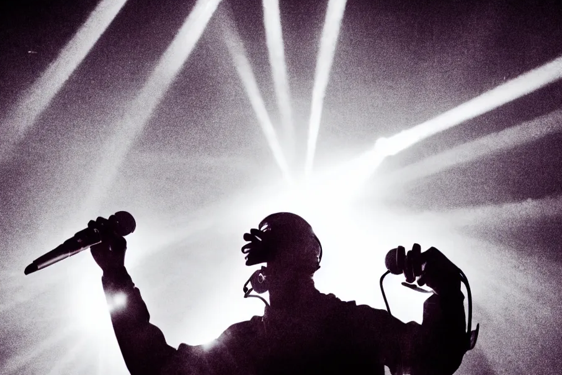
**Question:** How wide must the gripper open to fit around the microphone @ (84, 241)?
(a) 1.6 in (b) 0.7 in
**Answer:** (a)

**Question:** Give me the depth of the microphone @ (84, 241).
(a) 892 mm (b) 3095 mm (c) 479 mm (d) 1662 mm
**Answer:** (a)

